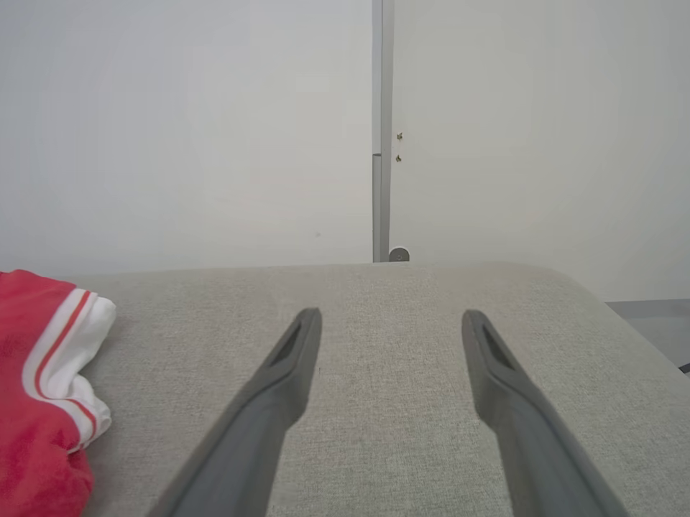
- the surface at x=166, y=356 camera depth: 28.9 centimeters.
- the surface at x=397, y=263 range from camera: 43.6 centimeters.
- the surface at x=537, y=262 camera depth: 71.6 centimeters.
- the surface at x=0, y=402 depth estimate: 19.8 centimeters.
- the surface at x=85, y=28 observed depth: 47.7 centimeters.
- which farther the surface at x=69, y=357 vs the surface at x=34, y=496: The surface at x=69, y=357.
